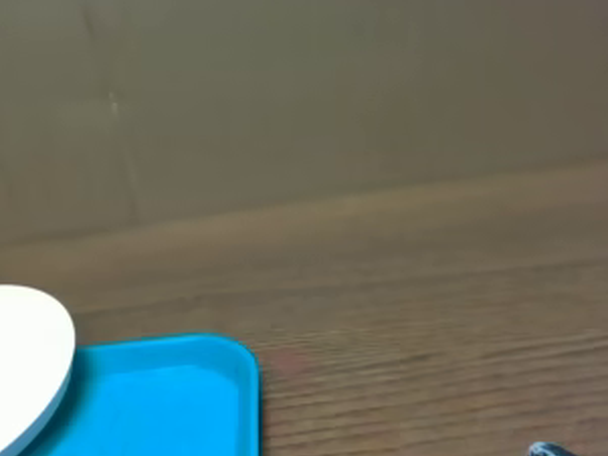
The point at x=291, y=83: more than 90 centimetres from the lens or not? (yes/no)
no

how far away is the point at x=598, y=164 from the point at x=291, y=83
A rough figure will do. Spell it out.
twenty-seven centimetres

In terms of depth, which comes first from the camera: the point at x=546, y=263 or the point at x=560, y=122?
the point at x=546, y=263

